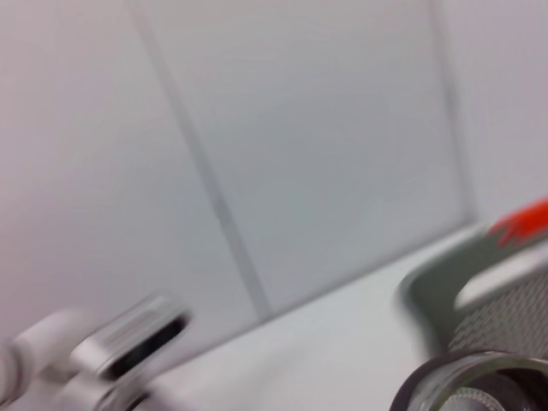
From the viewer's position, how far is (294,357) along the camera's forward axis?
732 millimetres

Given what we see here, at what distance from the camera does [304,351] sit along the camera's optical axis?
735mm

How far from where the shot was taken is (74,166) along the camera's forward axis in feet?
2.31

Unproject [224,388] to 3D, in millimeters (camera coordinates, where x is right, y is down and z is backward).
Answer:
(-75, 250, -724)

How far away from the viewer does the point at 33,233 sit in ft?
2.37

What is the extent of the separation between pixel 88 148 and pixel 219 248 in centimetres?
23.5

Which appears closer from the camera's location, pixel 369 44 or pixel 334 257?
pixel 369 44

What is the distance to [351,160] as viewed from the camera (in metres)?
0.79

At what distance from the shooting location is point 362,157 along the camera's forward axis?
791mm

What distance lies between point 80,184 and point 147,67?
0.605ft

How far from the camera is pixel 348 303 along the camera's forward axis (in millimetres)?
796

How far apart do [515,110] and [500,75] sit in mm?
46

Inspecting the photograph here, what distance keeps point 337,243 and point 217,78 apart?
32.0 centimetres

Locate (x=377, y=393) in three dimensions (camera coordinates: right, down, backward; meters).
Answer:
(0.118, 0.223, -0.627)

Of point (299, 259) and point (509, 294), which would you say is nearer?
point (509, 294)

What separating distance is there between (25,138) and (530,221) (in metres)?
0.60

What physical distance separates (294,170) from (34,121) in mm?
356

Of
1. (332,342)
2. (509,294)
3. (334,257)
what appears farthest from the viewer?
(334,257)

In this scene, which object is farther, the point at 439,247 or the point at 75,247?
the point at 439,247

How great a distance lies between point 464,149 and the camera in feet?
2.52

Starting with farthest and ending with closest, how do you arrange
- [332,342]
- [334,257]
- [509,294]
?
1. [334,257]
2. [332,342]
3. [509,294]

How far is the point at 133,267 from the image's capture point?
2.521ft

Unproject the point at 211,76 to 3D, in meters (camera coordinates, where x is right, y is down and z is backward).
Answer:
(-0.092, -0.177, -0.700)
